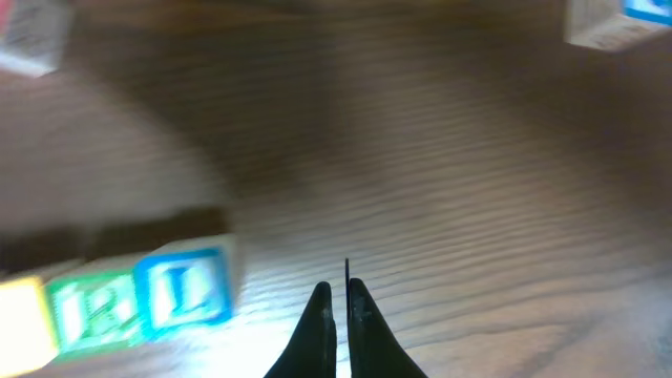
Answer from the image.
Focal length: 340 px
* **the cube seen at (185, 300) width across (centimetres):** 3
* **estimated depth of the cube seen at (185, 300) (centimetres):** 12
